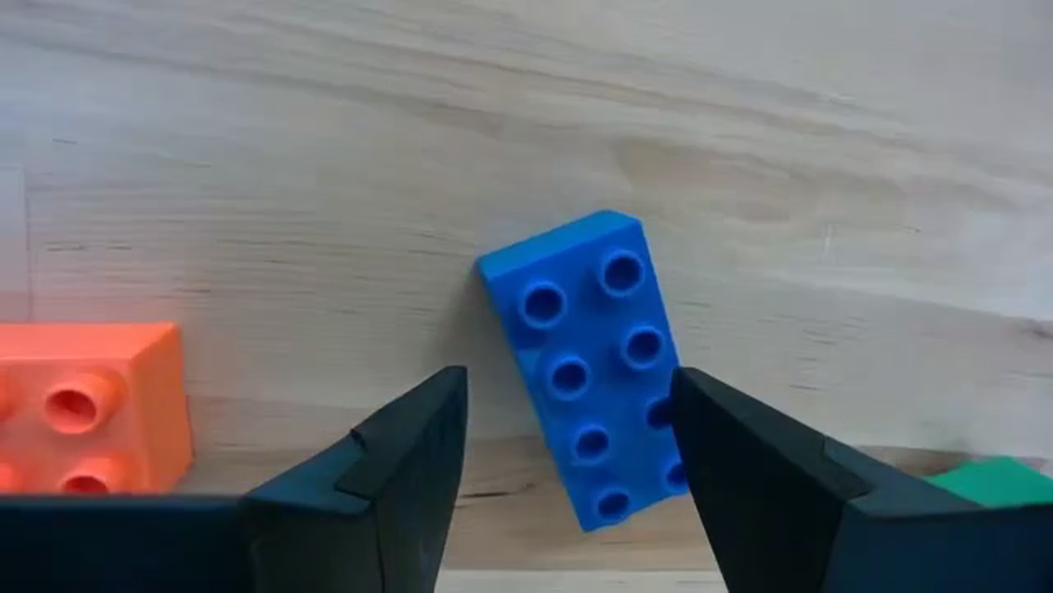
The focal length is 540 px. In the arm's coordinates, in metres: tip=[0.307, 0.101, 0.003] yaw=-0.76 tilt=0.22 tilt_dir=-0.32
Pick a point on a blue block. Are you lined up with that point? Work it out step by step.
Blue block: pixel (594, 366)
Going straight down, the gripper lands at: (579, 394)
Offset right in the picture ≈ 0.003 m
Offset up in the picture ≈ 0.006 m
Picture right, in the arm's axes = (cos(yaw), sin(yaw)) = (cos(-0.76), sin(-0.76)) = (0.725, -0.689)
Picture up, in the arm's axes = (-sin(yaw), cos(yaw)) = (0.689, 0.725)
Move = offset right * picture right + offset up * picture up = 0.003 * (0.725, -0.689) + 0.006 * (0.689, 0.725) = (0.006, 0.002) m
New position = tip + move = (0.307, 0.101) + (0.006, 0.002) = (0.313, 0.103) m
Distance to move = sqrt(0.006^2 + 0.002^2) = 0.006 m
Lined up (within 0.02 m)? 0.006 < 0.02, so yes
